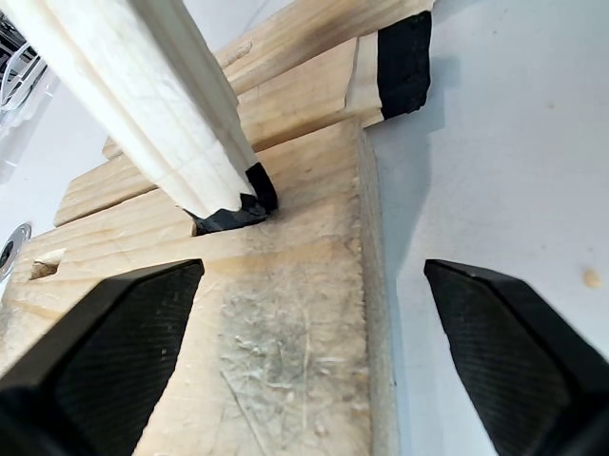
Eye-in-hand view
<question>Does the surface at 445,122 appear closer to the camera than the surface at 234,195 in this picture? Answer yes or no.</question>
<answer>No</answer>
<question>Depth to the surface at 372,351, please. Report lengths in m.</question>
<answer>0.088</answer>
<question>I'm wondering how far the surface at 234,195 is from the surface at 372,351. Report lengths in m.</question>
<answer>0.076</answer>
<question>distance camera the surface at 395,142
Report lengths in m.</question>
<answer>0.147</answer>
<question>Hey, which is nearer the camera, the surface at 129,418 or the surface at 440,298?</question>
<answer>surface at 129,418</answer>
<question>Please estimate how far the surface at 440,298 lies from the surface at 395,142. Report lengths in m.</question>
<answer>0.092</answer>
